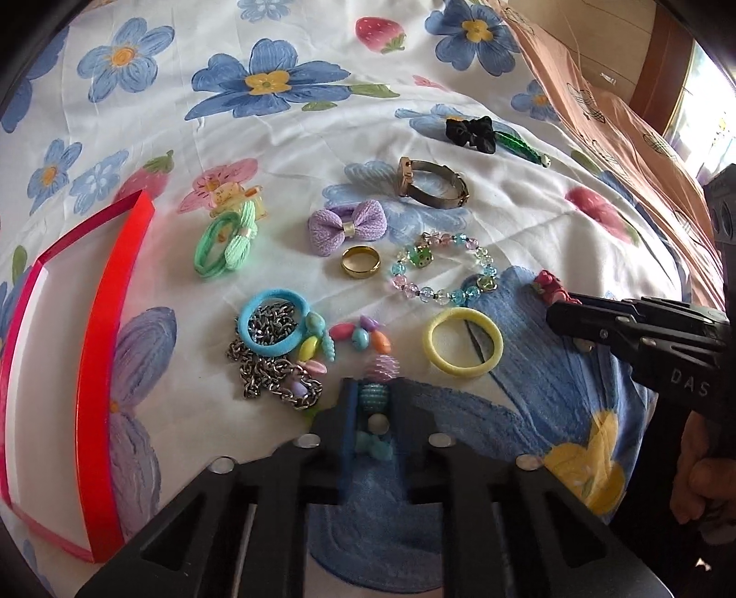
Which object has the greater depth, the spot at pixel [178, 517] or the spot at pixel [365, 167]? the spot at pixel [365, 167]
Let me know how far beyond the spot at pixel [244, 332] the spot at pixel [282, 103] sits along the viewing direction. 7.5 inches
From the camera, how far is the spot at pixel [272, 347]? 4.8 inches
